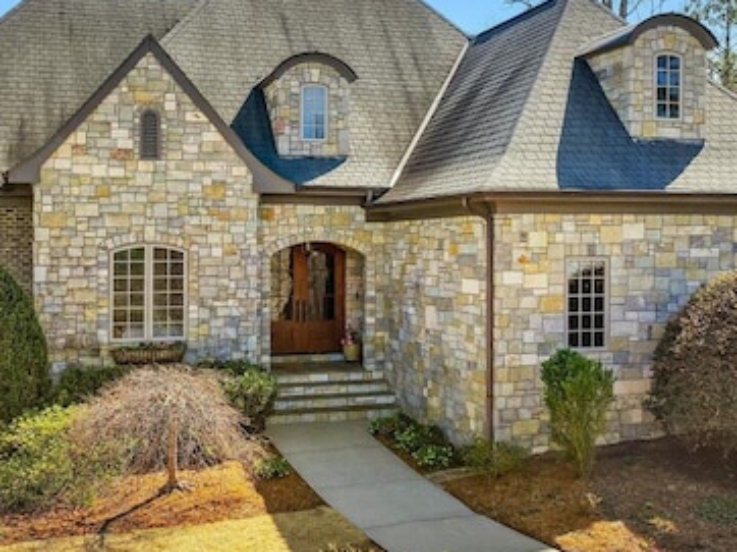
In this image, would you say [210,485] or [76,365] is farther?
[76,365]

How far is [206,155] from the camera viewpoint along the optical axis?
1231cm

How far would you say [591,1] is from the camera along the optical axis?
14.0 metres

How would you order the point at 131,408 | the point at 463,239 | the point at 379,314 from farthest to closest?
the point at 379,314 > the point at 463,239 > the point at 131,408

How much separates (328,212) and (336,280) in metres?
1.65

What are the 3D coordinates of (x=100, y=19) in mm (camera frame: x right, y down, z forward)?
(-5904, -5653, 15567)

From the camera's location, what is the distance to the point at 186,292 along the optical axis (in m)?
12.4

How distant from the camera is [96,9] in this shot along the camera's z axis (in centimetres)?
1570

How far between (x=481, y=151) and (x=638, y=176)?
2.32 meters

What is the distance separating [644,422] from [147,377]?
7266 mm

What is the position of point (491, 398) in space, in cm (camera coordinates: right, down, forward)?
(168, 168, 1051)

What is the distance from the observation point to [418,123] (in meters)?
14.9

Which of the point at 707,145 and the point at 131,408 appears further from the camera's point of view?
the point at 707,145

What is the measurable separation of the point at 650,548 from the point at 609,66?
7.60 meters

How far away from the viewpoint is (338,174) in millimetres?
13506

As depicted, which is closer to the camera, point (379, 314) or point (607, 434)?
point (607, 434)

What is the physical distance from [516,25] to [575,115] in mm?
4058

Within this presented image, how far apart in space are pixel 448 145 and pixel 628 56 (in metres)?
3.14

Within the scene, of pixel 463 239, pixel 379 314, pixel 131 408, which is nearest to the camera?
pixel 131 408

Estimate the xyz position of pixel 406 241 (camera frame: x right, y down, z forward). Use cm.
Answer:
(64, -62, 1302)

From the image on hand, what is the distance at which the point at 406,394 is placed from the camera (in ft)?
42.6

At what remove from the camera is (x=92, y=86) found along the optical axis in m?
14.4

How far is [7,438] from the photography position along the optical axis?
948 cm
